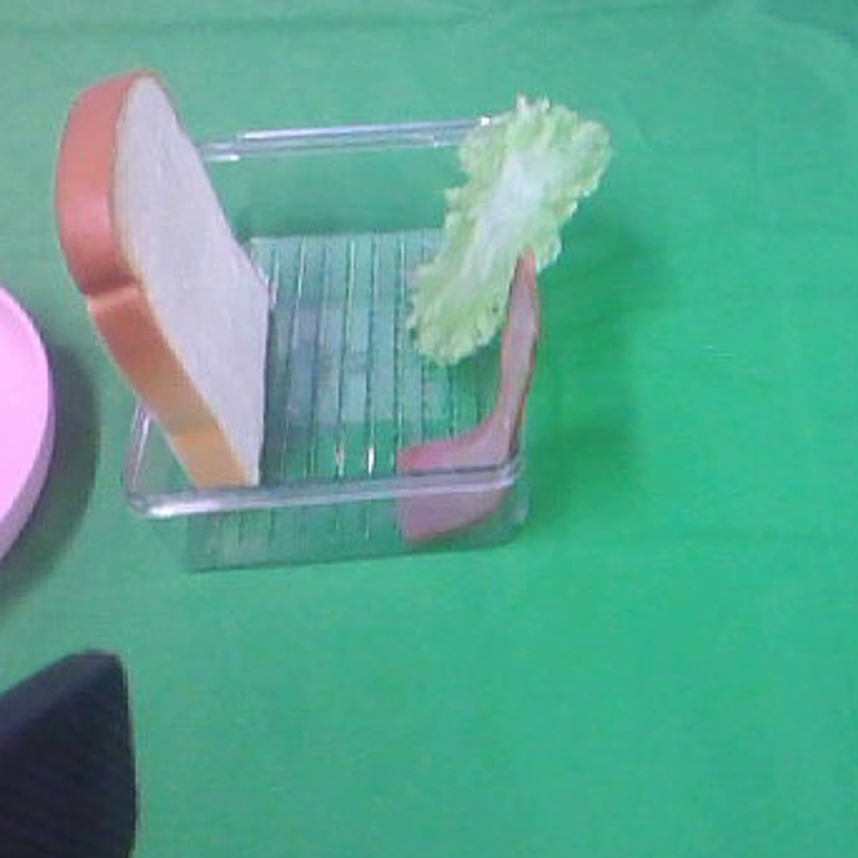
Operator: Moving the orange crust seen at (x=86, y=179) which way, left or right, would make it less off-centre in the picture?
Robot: right
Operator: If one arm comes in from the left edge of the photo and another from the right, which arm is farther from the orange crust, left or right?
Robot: right
